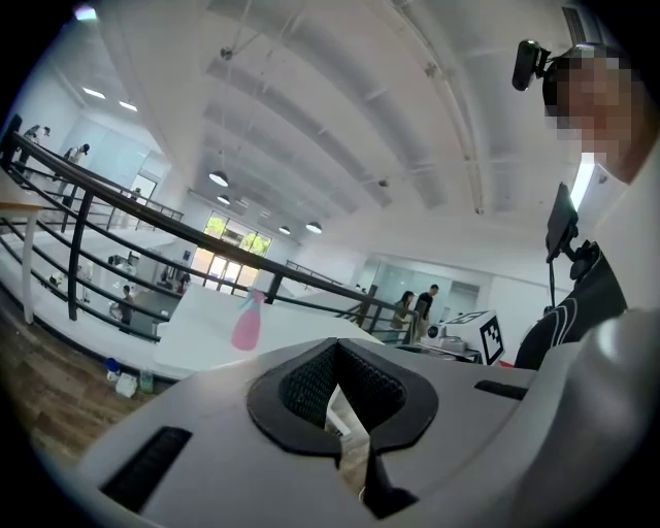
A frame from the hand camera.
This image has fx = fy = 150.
Query: depth from camera for the surface at x=440, y=198
Round it.
Result: 11 feet
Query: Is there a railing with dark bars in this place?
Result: Yes, a dark railing with several bars runs across the scene.
Query: What's the depth to the surface at x=448, y=244? Round it.
Result: 11 feet
Query: How far is the surface at x=391, y=234 from me, looking through this camera? Round it.
Result: 15 feet
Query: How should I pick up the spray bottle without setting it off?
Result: Grip its body, avoiding the trigger
Query: Checking: how far is the surface at x=300, y=239 from the pink bottle near x=248, y=321? Round it.
Result: 25 feet
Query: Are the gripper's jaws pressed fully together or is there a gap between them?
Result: There is a gap between them
